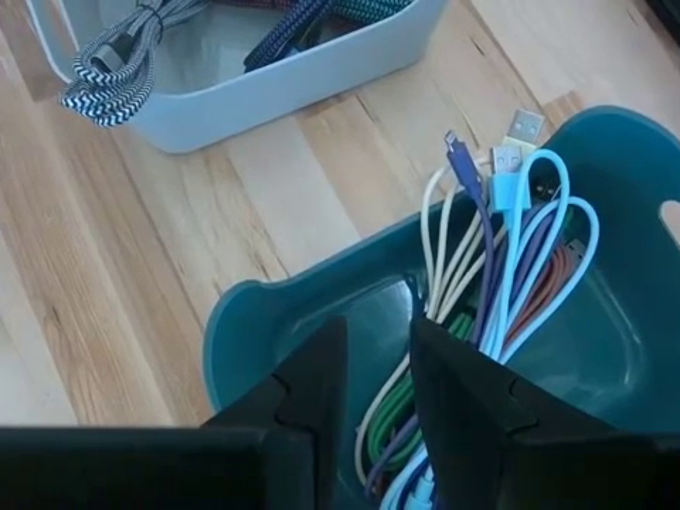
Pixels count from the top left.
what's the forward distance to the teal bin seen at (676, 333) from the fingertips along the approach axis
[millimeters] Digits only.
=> 91
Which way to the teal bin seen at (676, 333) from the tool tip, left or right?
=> right
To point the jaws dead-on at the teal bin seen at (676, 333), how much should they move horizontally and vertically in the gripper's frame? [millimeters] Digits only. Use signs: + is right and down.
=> [147, 52]
